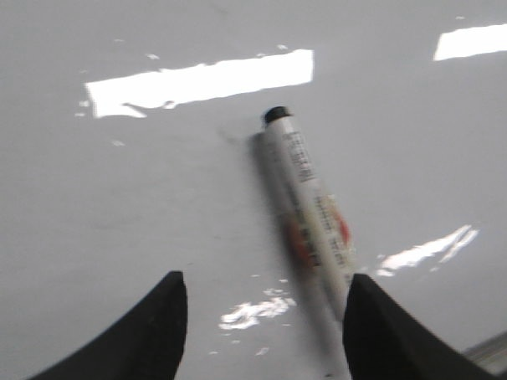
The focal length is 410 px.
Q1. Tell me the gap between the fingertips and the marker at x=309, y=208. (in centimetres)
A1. 8.5 centimetres

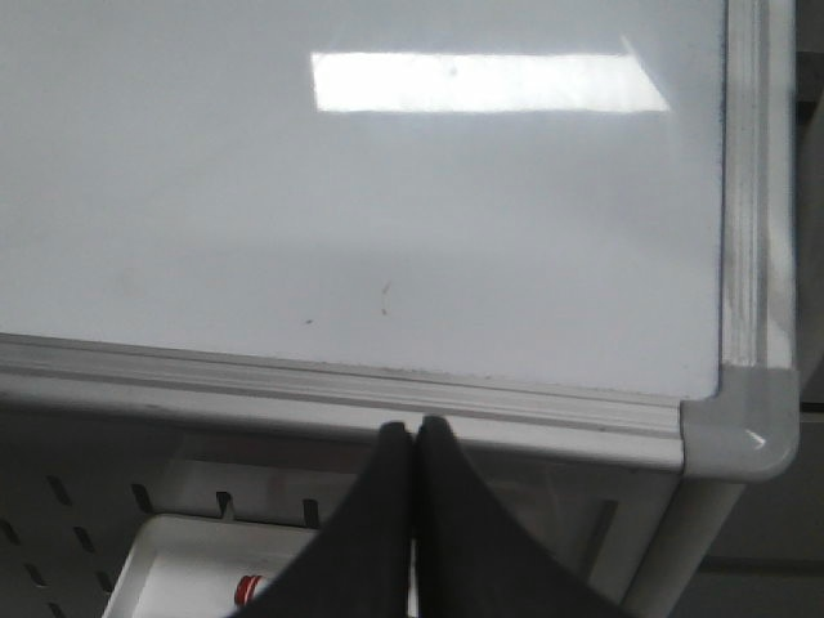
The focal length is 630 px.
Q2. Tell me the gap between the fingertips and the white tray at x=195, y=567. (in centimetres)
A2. 23.8 centimetres

